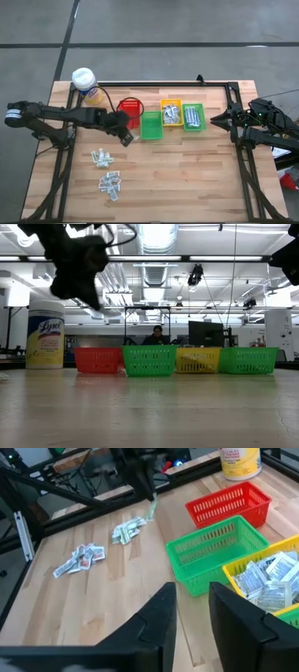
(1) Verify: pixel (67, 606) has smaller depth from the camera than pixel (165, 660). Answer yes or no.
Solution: No
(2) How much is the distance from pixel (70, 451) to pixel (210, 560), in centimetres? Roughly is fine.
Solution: Roughly 160 centimeters
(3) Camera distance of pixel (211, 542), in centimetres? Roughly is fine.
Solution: Roughly 46 centimeters
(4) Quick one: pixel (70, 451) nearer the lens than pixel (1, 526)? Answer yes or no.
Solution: Yes
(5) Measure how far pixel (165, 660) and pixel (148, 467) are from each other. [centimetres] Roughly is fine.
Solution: Roughly 42 centimeters
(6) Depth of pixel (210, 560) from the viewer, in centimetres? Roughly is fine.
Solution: Roughly 46 centimeters
